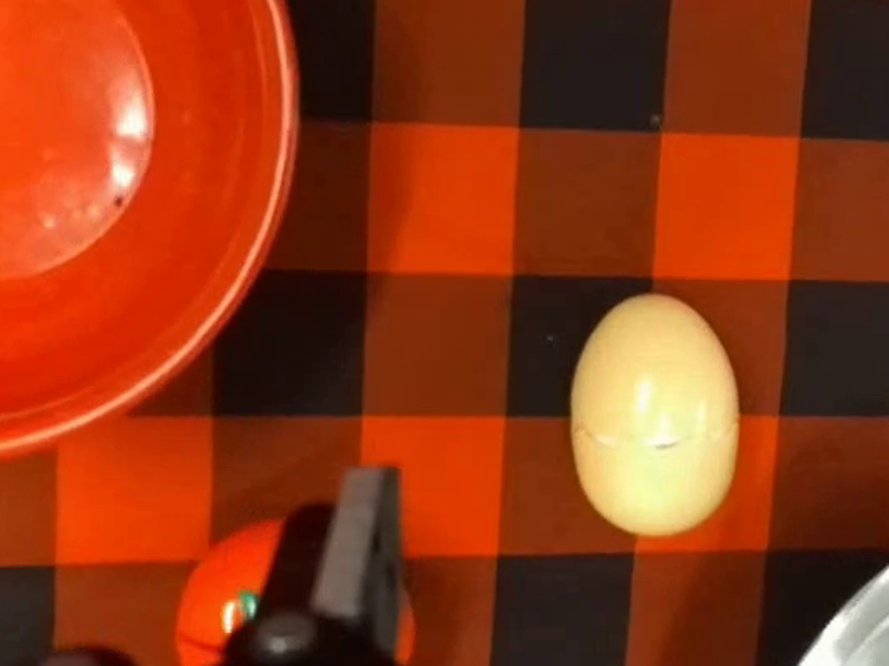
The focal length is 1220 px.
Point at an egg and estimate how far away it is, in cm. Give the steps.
Pixel: (651, 375)
Opposite edges: (655, 295), (655, 535)
Span in pixels = 535 - 295 = 240 px
True span: about 6.2 cm
Depth = focal length * true span / span in pixels = 1220 * 6.2 / 240 = 31.5 cm
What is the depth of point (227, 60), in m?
0.284
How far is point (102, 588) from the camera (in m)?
0.333
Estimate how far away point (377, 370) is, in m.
0.335
